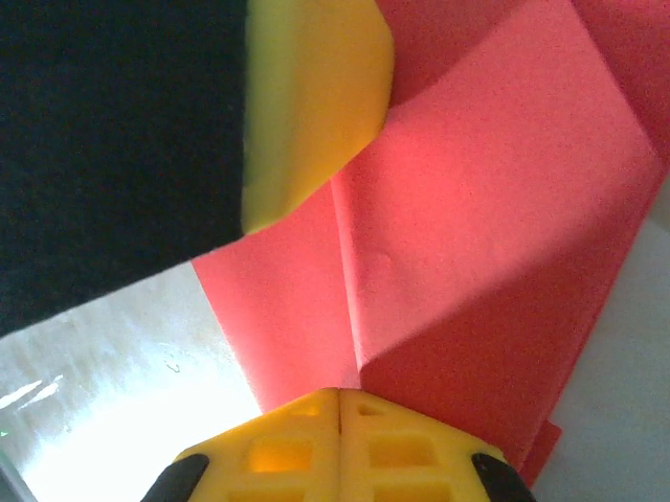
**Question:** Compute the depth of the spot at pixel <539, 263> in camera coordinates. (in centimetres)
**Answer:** 6.3

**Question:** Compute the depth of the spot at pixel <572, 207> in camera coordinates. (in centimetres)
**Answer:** 5.9

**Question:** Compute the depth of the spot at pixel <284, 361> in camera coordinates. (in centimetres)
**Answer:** 10.0

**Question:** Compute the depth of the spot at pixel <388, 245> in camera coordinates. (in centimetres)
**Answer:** 7.7

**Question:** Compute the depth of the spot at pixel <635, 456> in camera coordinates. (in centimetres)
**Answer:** 6.4

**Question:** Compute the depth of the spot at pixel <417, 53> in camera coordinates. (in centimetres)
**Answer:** 6.7

